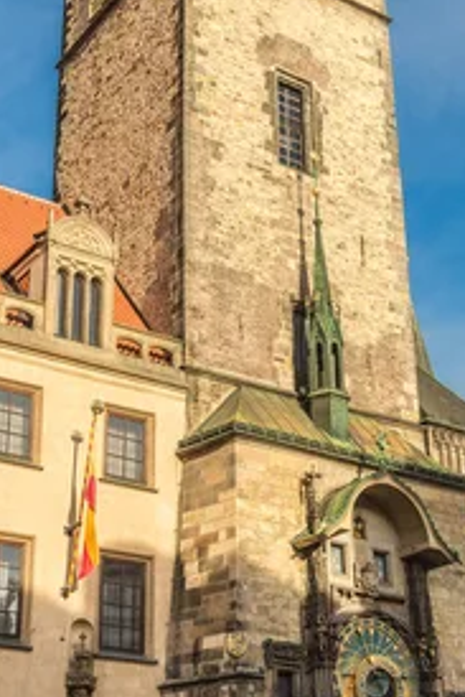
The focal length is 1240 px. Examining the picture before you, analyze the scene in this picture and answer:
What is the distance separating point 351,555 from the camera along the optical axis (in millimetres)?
23956

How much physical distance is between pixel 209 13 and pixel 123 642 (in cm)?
1521

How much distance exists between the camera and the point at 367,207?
101ft

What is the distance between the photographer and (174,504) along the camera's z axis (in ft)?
79.5

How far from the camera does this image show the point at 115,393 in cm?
2444

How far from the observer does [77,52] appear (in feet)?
114

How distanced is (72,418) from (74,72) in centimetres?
1434

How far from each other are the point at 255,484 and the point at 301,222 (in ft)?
26.5

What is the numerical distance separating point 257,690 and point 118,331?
772 centimetres

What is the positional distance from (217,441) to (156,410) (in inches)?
67.5

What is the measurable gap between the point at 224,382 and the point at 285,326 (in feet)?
8.03

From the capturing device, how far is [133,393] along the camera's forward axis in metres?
24.6

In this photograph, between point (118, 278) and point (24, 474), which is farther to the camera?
point (118, 278)

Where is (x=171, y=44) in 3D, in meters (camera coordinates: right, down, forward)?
(-1.46, -7.28, 29.62)

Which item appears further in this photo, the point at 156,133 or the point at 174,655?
the point at 156,133

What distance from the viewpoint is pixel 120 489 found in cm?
2370

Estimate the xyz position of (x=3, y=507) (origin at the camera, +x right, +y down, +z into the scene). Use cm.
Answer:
(-409, 284, 2216)

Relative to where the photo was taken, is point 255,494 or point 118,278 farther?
point 118,278

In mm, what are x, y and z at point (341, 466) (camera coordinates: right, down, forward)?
(2204, 2381, 24962)

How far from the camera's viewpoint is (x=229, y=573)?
22.4 metres

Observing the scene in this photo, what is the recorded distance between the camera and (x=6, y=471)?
2245 centimetres
